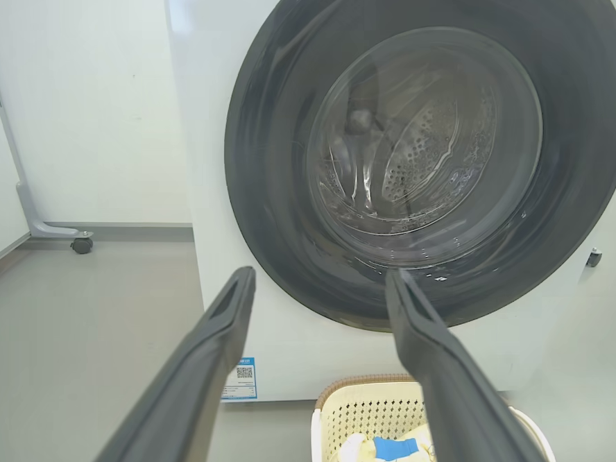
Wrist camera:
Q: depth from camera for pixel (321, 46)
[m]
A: Depth: 0.331 m.
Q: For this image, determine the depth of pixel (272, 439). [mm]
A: 565 mm.
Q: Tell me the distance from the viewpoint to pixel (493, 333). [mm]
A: 553 mm from the camera.
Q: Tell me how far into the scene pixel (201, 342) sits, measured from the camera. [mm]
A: That's 82 mm.
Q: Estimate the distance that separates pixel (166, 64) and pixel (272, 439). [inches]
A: That's roughly 34.7 in.
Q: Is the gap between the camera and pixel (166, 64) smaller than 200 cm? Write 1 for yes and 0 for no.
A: 1
